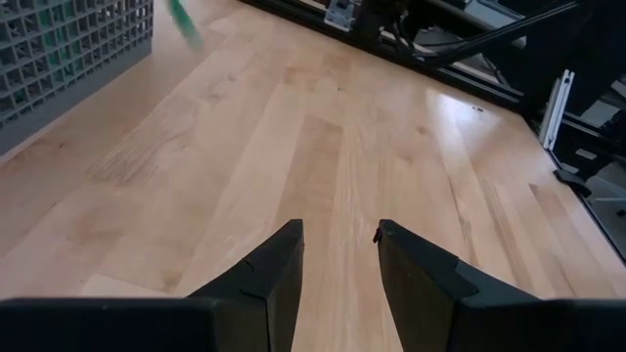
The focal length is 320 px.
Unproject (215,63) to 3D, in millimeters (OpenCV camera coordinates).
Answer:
(-126, -147, 399)

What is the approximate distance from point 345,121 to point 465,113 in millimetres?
266

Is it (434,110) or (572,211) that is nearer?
(572,211)

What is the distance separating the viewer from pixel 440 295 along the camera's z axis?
0.065 m

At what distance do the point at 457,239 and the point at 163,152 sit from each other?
290 mm

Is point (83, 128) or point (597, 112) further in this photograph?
point (597, 112)

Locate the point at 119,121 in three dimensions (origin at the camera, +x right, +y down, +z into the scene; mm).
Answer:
(-175, -51, 281)

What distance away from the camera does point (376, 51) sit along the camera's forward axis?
0.595 m

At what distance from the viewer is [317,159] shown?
333mm

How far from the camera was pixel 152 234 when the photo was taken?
0.221 m

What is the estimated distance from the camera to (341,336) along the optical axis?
0.699 feet

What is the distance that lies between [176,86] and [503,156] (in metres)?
0.463

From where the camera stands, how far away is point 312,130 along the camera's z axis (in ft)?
1.202

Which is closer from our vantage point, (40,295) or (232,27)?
(40,295)

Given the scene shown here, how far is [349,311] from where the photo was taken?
0.748 ft

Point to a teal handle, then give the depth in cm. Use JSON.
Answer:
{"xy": [181, 22], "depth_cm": 44.3}

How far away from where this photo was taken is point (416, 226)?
0.312m

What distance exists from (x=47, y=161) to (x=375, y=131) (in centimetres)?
33.1
